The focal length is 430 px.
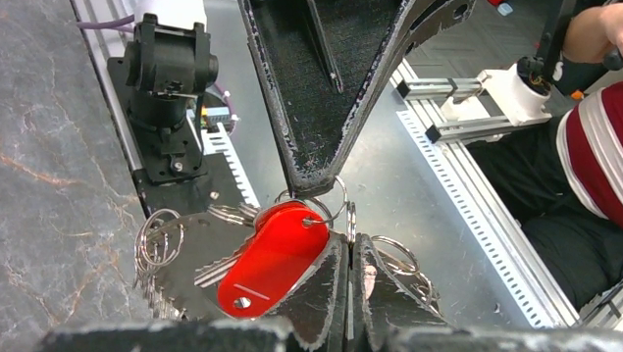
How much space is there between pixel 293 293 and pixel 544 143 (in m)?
0.978

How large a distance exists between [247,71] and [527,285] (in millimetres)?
572

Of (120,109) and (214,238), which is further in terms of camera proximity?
(120,109)

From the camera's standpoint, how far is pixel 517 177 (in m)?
0.923

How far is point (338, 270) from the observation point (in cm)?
10.7

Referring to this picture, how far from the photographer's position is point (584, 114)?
83.9cm

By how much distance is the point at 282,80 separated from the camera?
148mm

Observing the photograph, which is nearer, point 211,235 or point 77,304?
point 211,235

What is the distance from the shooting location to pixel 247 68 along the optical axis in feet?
2.272

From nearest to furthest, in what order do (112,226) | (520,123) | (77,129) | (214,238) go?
(214,238)
(112,226)
(77,129)
(520,123)

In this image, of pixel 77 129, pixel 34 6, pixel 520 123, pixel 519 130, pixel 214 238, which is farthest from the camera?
pixel 519 130

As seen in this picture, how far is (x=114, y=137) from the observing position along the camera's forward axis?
0.529m

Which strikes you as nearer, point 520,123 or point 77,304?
point 77,304

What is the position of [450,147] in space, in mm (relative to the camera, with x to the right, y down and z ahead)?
(268, -55, 793)

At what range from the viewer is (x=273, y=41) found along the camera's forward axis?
0.153 metres

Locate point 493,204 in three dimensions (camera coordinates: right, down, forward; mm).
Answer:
(333, 52, 745)

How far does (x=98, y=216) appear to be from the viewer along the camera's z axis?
1.535 feet

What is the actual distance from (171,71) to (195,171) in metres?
0.131

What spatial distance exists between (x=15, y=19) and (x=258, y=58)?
575mm

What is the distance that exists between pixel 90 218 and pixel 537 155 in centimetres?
86.6

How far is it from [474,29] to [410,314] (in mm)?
3616

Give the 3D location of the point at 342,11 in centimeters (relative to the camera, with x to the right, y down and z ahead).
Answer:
(1.2, -6.0, 15.5)

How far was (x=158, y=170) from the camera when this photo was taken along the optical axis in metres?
0.515
